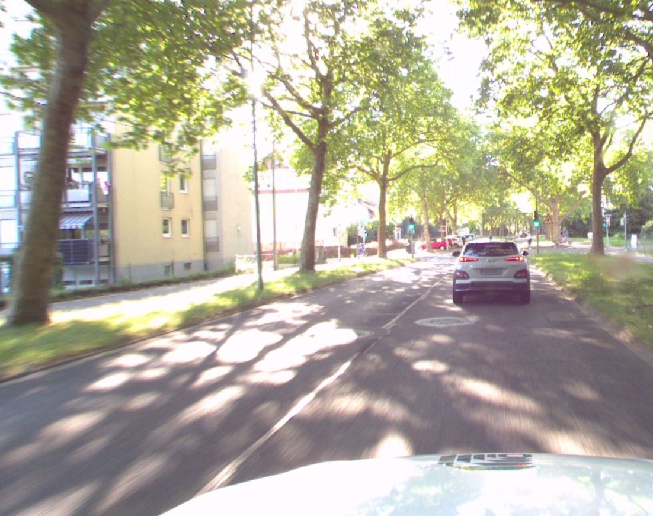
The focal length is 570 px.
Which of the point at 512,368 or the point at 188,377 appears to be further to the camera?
the point at 188,377

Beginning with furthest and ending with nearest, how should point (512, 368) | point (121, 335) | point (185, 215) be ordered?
point (185, 215) > point (121, 335) > point (512, 368)

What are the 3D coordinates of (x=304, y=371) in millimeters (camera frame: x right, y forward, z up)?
(-172, 7127, -1317)

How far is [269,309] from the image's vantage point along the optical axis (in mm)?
14015

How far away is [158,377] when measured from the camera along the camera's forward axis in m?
7.38

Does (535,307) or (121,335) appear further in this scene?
(535,307)

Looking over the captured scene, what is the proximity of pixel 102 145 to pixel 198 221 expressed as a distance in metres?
24.6

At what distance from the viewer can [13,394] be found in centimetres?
709

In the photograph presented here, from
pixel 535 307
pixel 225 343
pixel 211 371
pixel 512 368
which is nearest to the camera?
pixel 512 368

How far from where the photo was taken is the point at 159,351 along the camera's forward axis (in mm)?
9164

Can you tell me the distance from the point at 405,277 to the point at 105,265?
17.6 meters

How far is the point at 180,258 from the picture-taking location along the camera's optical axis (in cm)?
3906

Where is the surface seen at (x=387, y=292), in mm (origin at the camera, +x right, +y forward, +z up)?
(1911, 17001, -994)

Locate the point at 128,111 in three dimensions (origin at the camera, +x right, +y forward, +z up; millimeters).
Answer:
(-5040, 17465, 3977)

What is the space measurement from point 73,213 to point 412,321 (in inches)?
1058

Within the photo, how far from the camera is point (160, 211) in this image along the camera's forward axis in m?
37.2

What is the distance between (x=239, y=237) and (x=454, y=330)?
35323mm

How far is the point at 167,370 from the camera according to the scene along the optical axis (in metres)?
7.76

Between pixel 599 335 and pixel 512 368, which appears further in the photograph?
pixel 599 335

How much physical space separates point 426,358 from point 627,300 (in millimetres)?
5905

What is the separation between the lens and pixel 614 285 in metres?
13.2

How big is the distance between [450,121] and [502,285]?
2817cm

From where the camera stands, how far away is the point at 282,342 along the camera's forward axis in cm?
950
